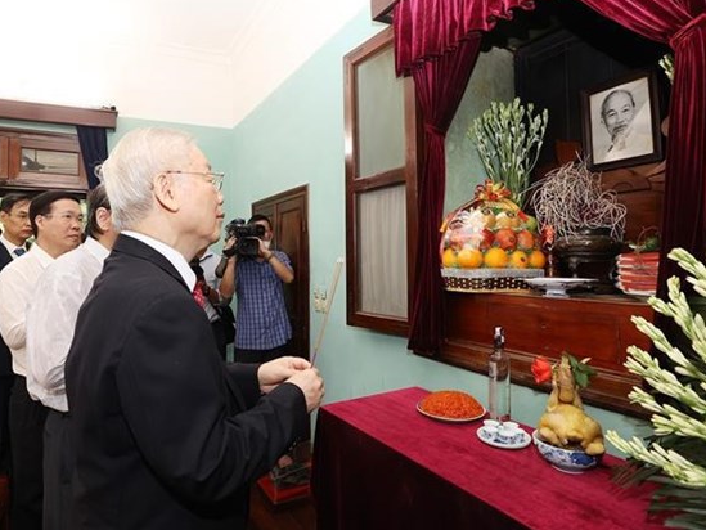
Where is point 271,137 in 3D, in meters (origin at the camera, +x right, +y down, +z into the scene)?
(-0.68, -1.07, 3.86)

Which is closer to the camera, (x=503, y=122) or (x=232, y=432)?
(x=232, y=432)

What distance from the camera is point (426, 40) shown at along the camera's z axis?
1.80 m

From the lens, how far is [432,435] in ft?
4.59

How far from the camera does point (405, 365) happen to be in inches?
88.8

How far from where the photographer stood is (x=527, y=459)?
1.21 meters

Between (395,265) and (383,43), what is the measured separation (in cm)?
105

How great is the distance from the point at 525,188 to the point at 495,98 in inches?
20.4

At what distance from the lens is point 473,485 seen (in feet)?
3.52

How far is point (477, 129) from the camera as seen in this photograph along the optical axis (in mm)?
2062

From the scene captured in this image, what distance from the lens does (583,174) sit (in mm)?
1810

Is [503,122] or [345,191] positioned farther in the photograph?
[345,191]

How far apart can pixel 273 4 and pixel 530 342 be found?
136 inches

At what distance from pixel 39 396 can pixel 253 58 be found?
3.58m

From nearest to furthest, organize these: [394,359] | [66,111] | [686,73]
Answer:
[686,73] < [394,359] < [66,111]

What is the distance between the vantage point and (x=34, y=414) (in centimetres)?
202

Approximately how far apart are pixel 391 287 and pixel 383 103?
900mm

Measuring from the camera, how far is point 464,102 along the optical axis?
7.04 ft

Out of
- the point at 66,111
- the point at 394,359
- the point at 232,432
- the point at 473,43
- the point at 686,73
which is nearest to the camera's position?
the point at 232,432

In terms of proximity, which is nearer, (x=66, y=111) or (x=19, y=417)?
(x=19, y=417)

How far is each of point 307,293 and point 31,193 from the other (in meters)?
2.96

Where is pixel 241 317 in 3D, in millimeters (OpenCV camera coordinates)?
(-773, 361, 3172)

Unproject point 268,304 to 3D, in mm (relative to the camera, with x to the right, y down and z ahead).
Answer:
(-576, 267, 3117)
